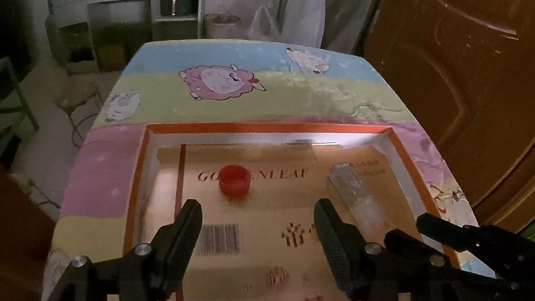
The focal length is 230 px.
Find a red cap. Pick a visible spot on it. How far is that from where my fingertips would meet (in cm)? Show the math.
Where the fingertips would meet: at (259, 203), depth ~ 13.1 cm
Red cap: at (234, 178), depth ~ 21.0 cm
Forward = object depth - fingertip depth = 21.0 - 13.1 = 7.9 cm
Right of the fingertips ~ -2.4 cm
Down from the fingertips ~ -0.2 cm
Distance = sqrt(forward**2 + right**2 + down**2) = sqrt(7.9**2 + (-2.4)**2 + (-0.2)**2) = 8.3 cm
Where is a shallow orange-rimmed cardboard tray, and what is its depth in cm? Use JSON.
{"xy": [258, 299], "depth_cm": 14.9}
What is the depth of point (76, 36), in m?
1.191
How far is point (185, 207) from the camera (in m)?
0.105
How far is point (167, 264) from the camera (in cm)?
6.9
